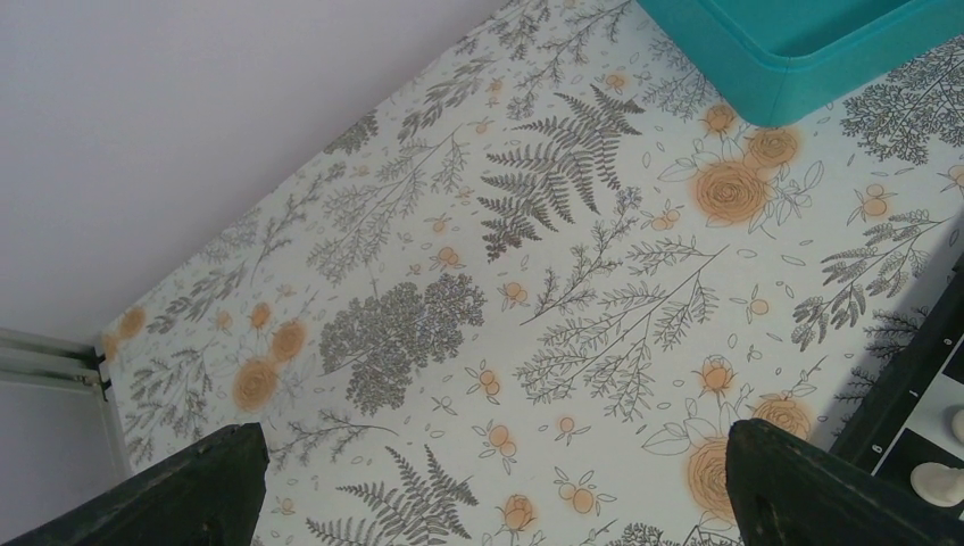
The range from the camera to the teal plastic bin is 276 mm.
